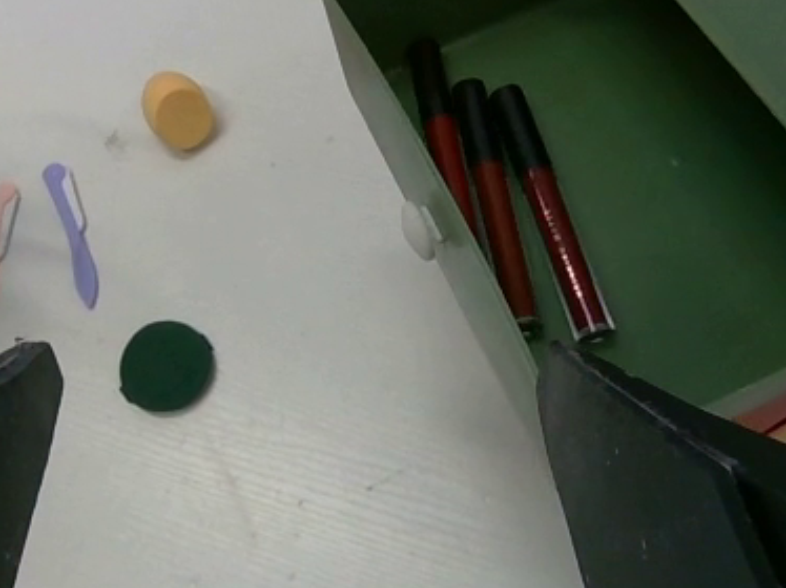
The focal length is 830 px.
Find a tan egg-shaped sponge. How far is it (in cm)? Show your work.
Pixel: (177, 110)
Endpoints: (148, 80), (207, 140)
Size in the image = sqrt((207 - 148)**2 + (140 - 80)**2) = 84 px
True size ~ 5.1 cm
Depth = focal length * true size / size in the image = 830 * 5.1 / 84 = 50.4 cm
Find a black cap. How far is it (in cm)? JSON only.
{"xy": [518, 127], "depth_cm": 30.7}
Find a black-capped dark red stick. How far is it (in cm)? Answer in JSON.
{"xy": [587, 311], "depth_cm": 27.2}
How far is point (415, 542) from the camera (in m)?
0.40
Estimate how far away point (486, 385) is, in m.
0.43
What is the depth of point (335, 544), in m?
0.41
